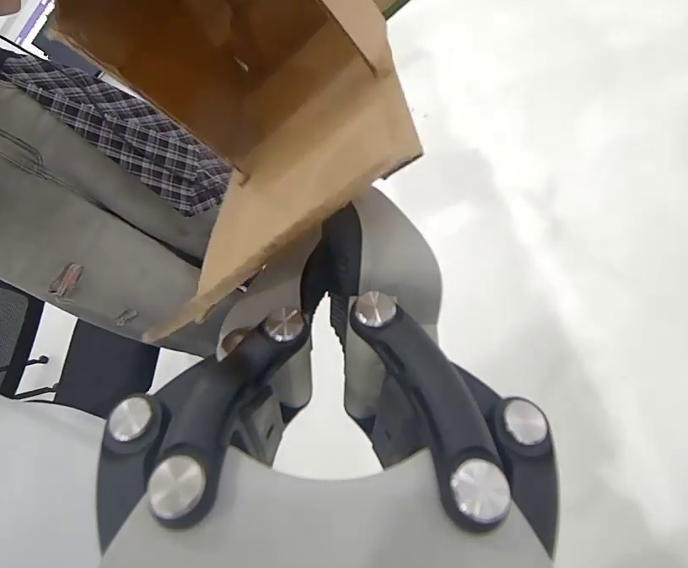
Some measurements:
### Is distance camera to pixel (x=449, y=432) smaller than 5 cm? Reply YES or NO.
NO.

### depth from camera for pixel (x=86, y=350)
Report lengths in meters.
Roughly 0.982 m.

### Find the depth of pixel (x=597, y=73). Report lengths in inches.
Roughly 11.0 in.

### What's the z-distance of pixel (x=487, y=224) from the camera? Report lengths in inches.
Roughly 12.2 in.

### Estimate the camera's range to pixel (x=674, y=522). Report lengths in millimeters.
Roughly 194 mm.

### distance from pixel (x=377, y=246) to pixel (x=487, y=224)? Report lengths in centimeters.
Roughly 23.9 cm.

